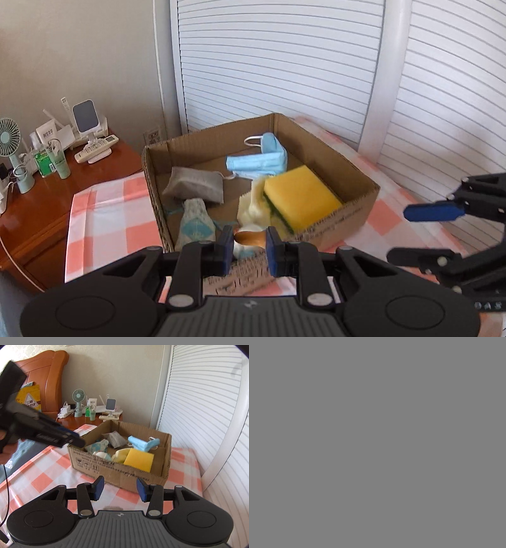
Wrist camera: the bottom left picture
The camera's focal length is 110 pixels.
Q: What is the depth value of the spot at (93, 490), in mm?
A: Depth: 99 mm.
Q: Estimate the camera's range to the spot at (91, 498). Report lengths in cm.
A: Roughly 9.6 cm.
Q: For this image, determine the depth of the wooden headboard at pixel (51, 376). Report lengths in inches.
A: Estimated at 25.0 in.
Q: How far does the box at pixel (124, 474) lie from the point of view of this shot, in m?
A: The box at pixel (124, 474) sits about 0.249 m away.
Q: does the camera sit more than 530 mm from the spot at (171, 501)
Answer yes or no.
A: no
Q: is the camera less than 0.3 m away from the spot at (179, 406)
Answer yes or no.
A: no
